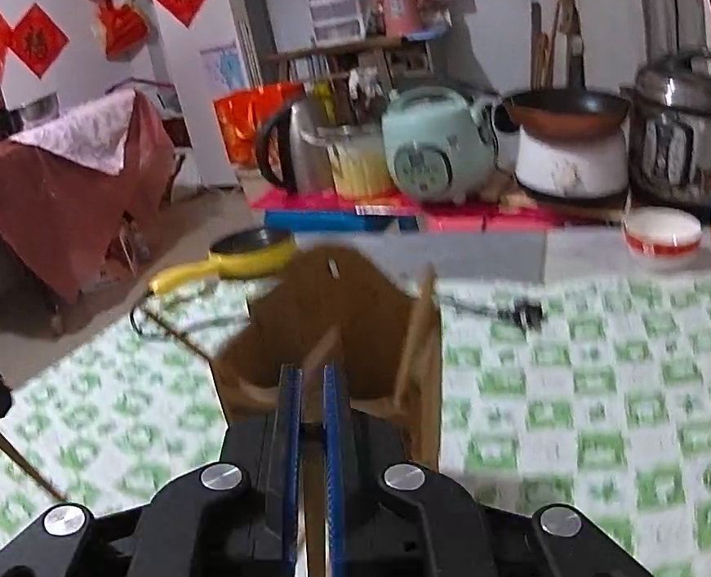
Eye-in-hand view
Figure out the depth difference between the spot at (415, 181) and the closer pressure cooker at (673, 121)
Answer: Around 23.9 cm.
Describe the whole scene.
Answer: A black gripper with blue-lined jaws reaches over a table covered in a green and white checked cloth, with a brown wooden holder in front of it. Behind it are a yellow-handled pan, a red and white bowl and a row of kitchen appliances. Red decorations hang on the wall at the back left, above a table draped in reddish cloth.
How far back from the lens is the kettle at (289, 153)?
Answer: Around 114.8 cm.
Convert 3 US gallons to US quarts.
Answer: 12 quarts
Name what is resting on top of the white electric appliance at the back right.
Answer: A dark frying pan with a reddish-brown outside
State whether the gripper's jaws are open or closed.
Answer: Nearly closed
